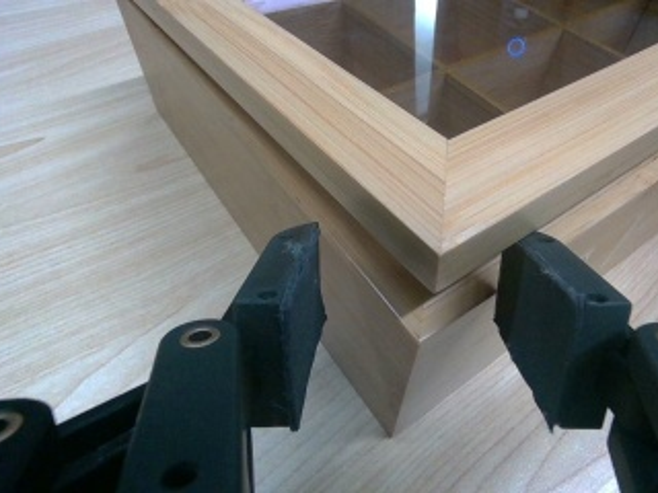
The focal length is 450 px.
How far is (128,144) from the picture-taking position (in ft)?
0.838

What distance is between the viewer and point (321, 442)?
0.154 metres

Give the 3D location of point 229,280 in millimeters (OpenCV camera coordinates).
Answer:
(-42, 15, 197)

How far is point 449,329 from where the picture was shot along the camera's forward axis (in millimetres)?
93

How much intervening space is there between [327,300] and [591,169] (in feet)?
0.269

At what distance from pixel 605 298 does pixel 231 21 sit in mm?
133

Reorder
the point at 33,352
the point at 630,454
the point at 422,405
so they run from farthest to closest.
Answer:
the point at 33,352 → the point at 422,405 → the point at 630,454

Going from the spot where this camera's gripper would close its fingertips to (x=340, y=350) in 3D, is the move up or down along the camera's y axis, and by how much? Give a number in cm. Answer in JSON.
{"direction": "down", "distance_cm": 2.9}

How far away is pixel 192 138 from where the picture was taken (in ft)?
0.727

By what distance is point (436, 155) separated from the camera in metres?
0.089

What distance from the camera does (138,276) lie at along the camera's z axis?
201 mm

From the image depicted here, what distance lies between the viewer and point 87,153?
0.826 feet

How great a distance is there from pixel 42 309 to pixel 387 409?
0.147 m

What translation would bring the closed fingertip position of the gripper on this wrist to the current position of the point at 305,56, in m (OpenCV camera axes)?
(-0.026, -0.059, 0.009)

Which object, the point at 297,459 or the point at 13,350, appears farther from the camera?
the point at 13,350

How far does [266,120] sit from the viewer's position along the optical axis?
11.3 cm

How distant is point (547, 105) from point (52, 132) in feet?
0.869

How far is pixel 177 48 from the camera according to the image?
181 mm

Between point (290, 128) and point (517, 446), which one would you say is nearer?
point (290, 128)

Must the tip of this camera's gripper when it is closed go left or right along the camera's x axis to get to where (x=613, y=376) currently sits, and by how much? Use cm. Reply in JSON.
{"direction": "right", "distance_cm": 2.6}

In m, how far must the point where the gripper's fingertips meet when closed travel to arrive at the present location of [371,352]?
0.023

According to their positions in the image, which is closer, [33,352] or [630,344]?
[630,344]

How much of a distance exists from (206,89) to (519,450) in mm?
167

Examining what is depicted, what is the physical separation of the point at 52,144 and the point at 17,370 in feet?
0.443

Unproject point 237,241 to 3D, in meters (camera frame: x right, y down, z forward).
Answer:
(-0.041, -0.002, 0.211)

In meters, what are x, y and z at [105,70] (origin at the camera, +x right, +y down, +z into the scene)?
(-0.144, -0.114, 0.303)

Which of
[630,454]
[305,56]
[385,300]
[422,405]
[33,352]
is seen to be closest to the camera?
[630,454]
